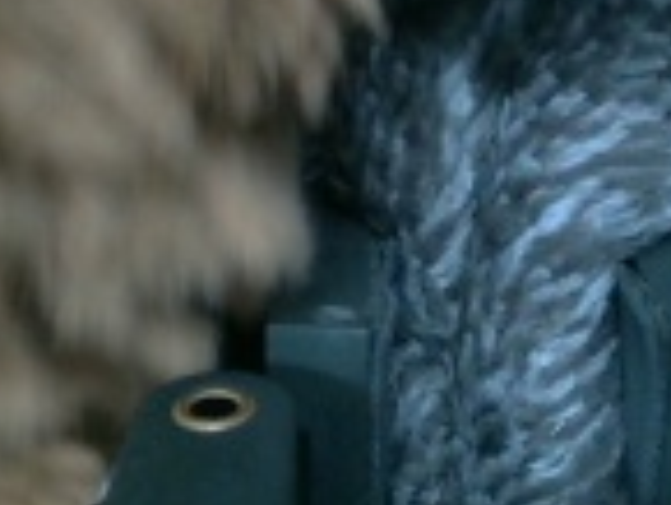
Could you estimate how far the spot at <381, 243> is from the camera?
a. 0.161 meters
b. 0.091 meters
b
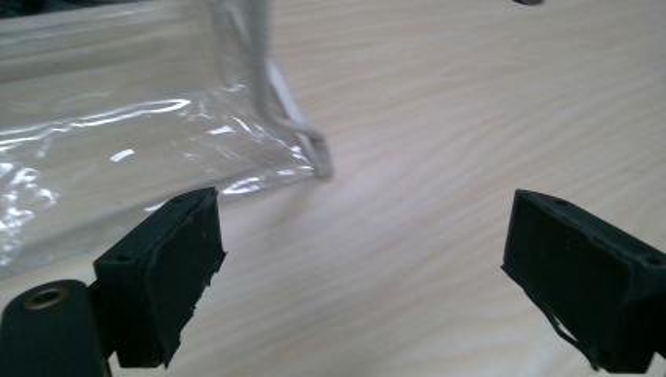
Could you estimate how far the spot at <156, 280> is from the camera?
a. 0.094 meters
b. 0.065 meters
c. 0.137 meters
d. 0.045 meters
b
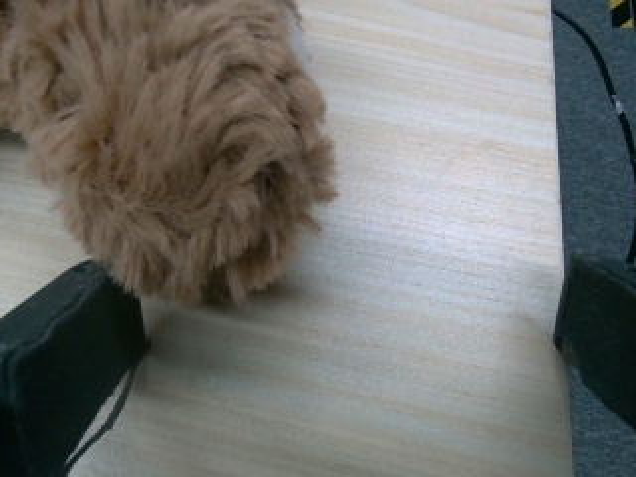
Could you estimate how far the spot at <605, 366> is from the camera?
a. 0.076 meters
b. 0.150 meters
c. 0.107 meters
a
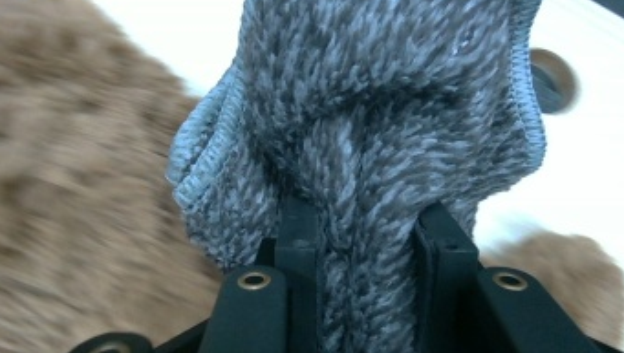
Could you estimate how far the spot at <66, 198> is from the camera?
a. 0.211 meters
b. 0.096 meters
a
